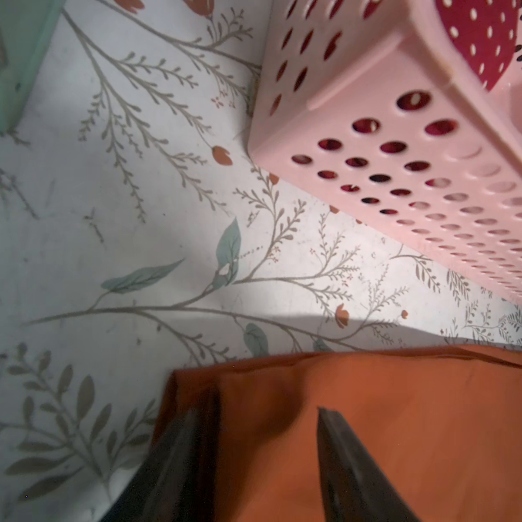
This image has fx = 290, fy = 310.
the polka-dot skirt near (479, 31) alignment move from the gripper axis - 8.1 cm right / 10.9 cm up.
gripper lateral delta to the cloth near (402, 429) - 8.6 cm right.
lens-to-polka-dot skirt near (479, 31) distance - 10.5 cm.
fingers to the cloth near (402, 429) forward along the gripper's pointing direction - 4.7 cm.
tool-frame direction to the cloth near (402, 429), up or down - Down.
